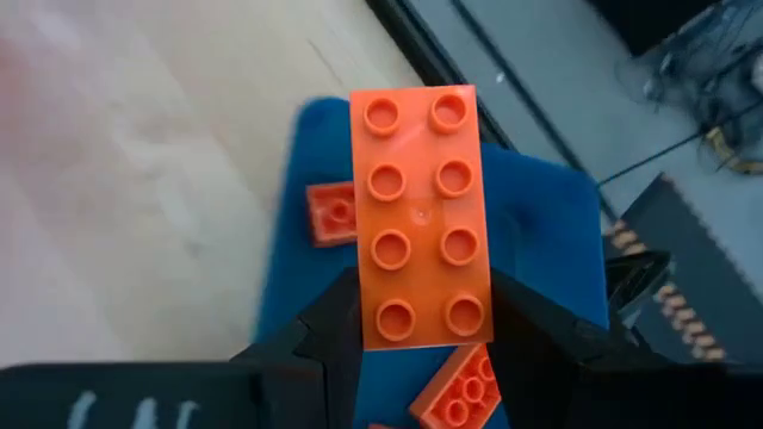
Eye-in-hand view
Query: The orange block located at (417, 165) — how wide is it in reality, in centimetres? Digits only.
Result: 3.1
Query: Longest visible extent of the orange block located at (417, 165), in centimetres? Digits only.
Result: 6.2
